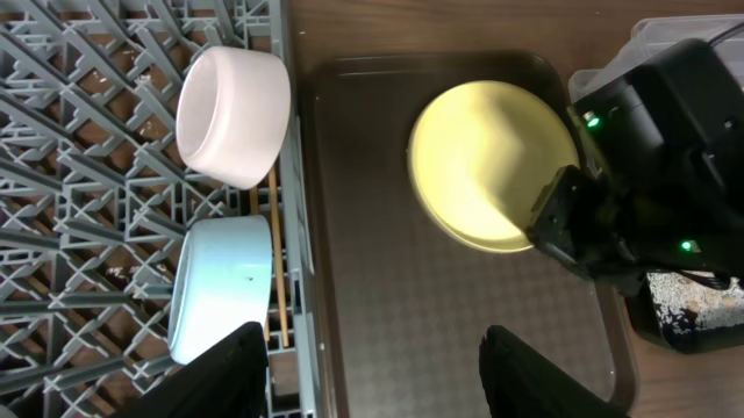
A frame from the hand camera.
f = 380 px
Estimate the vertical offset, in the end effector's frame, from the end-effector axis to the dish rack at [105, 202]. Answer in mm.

73 mm down.

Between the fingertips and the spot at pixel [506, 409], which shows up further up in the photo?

The fingertips.

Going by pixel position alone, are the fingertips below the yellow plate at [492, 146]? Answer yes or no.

Yes.

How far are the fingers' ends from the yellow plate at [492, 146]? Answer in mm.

Around 360 mm.

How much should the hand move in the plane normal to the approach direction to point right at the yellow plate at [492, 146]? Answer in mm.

129 mm to the right / 49 mm down.

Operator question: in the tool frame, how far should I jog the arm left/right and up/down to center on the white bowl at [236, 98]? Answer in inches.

3.8 in to the left / 1.0 in up.

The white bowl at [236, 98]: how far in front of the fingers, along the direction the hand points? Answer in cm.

Around 20.3 cm.

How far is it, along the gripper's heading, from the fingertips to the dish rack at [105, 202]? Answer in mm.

Around 239 mm.

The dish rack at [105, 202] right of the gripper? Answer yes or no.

No.

